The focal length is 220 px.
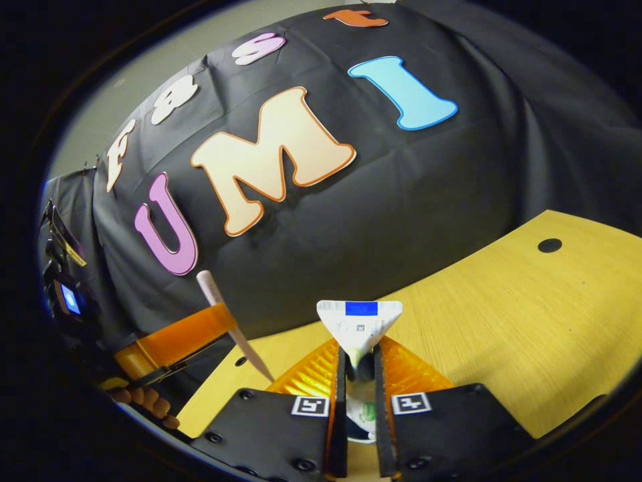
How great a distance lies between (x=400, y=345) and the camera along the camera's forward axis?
0.108 m

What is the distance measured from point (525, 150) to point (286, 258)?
2.465 ft

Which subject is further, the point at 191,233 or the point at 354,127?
the point at 191,233

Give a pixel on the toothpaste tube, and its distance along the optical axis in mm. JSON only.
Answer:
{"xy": [360, 324], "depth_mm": 103}

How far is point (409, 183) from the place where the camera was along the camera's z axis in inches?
16.61

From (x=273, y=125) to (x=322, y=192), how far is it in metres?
0.225

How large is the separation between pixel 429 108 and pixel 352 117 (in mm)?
183

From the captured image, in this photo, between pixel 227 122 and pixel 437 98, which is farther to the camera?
pixel 227 122

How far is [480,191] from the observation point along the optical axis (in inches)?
15.55

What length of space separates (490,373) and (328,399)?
0.751 ft

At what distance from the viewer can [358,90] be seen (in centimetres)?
37.4

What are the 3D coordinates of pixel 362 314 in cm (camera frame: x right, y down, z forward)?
(2.0, 4.4, 10.5)

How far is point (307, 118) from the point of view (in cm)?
41.3

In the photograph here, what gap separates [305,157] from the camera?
44.2 cm

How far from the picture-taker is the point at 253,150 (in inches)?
17.92

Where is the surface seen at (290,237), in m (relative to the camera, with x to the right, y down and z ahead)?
(-0.073, -0.008, 0.506)

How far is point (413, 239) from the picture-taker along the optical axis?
1.508 ft

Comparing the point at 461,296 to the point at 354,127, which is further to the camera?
the point at 354,127
